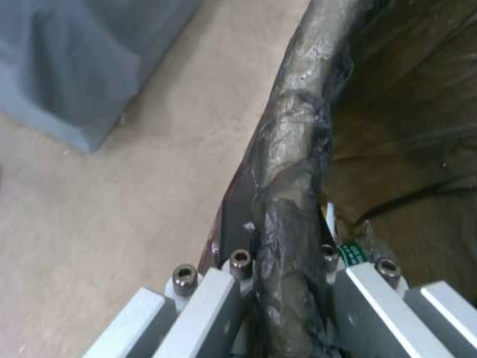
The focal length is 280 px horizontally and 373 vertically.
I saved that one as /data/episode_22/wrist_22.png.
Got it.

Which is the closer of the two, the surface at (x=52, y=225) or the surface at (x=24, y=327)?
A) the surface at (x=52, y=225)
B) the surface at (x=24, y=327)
B)
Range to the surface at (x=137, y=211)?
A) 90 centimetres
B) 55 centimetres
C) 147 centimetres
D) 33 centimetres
B)
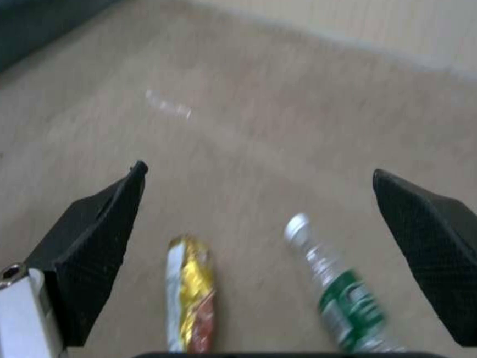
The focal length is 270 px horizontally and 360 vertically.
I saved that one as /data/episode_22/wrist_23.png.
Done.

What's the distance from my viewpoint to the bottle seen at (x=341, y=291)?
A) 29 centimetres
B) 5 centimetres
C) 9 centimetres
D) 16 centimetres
A)
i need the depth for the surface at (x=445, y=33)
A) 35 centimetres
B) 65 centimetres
B)
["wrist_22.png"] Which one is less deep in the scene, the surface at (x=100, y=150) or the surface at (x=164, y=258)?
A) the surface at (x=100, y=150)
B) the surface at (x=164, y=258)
B)
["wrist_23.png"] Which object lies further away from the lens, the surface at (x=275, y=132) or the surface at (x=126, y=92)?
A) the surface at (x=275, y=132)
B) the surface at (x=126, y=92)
B)
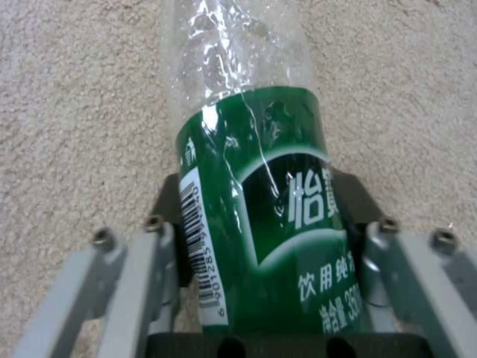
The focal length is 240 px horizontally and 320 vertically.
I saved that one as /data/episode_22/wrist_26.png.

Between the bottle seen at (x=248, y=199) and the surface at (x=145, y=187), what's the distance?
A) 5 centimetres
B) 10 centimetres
B)
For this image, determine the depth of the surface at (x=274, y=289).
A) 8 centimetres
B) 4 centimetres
A)
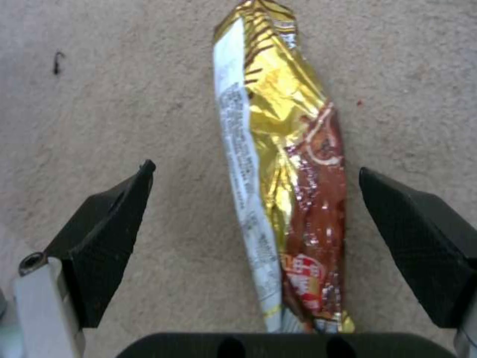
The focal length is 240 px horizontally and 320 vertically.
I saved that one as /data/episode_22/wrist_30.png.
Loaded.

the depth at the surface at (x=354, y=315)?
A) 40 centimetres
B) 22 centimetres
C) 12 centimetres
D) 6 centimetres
C)
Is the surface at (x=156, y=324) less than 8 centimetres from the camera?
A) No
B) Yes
A)
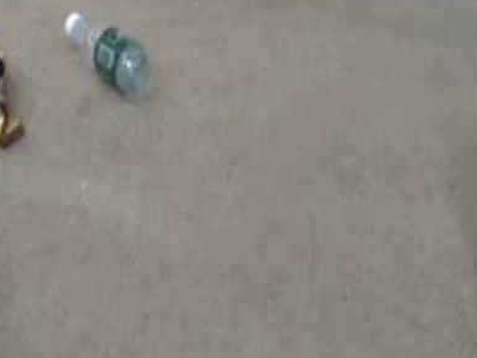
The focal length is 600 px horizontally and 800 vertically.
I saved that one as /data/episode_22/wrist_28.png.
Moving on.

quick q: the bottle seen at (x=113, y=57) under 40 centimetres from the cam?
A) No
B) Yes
A)
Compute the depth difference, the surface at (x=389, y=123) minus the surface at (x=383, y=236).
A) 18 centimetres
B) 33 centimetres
A)
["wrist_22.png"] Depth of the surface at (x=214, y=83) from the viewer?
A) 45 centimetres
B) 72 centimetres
B)
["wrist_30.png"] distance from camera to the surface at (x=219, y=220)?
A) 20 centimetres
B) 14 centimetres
B)
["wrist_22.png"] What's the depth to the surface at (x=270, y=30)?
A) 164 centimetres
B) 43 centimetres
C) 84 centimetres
C)
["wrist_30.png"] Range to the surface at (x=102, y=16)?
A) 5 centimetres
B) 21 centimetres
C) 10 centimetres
B)
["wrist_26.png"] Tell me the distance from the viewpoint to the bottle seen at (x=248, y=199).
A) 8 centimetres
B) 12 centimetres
A)
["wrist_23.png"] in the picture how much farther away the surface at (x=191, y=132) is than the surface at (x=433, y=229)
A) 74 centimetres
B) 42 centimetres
B)
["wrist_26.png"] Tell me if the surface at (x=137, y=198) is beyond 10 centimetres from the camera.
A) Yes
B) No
A)
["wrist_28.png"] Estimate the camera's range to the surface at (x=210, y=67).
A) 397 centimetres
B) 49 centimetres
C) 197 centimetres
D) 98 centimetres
D)
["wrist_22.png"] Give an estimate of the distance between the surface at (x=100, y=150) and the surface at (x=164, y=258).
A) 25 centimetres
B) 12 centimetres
A)
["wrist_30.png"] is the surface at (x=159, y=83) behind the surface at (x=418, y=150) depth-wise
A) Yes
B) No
A)
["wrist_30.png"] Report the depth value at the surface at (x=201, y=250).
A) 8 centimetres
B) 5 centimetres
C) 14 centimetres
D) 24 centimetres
C)
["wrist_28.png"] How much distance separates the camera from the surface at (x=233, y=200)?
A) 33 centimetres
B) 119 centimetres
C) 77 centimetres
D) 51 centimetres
C)
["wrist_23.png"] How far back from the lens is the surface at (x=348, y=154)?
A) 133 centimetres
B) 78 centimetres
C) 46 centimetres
C)
